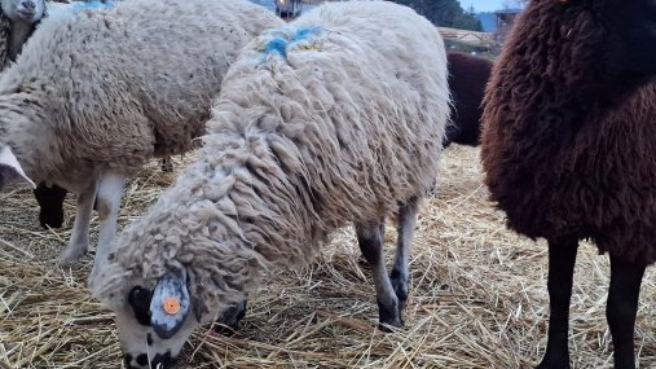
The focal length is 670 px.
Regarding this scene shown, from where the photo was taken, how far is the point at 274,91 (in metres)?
2.97

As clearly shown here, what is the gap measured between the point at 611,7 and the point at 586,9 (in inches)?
3.8

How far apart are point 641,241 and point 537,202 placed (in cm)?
43

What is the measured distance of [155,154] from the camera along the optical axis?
15.5 ft

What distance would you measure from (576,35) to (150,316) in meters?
2.05

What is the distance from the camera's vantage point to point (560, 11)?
2674 mm

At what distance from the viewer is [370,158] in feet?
10.0

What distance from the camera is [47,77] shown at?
13.8 feet

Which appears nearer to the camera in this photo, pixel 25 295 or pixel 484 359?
pixel 484 359

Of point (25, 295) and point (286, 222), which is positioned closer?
point (286, 222)

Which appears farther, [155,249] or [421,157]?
[421,157]

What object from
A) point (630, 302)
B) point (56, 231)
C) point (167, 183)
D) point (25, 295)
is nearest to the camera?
point (630, 302)

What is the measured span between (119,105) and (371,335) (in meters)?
2.13

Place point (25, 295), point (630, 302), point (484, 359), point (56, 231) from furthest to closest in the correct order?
point (56, 231) > point (25, 295) > point (484, 359) > point (630, 302)

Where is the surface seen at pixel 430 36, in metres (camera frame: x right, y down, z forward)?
(0.64, -0.92, 4.11)

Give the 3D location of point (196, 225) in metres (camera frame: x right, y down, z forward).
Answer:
(-0.53, 0.17, 2.73)

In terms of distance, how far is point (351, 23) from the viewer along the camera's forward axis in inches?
140

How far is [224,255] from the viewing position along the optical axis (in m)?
2.75

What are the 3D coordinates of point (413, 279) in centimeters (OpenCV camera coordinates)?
(57, 63, 442)

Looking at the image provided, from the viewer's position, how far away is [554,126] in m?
2.70

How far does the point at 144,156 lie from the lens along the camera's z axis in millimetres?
4428

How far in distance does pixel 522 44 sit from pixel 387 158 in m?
0.81

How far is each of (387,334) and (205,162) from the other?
4.32 ft
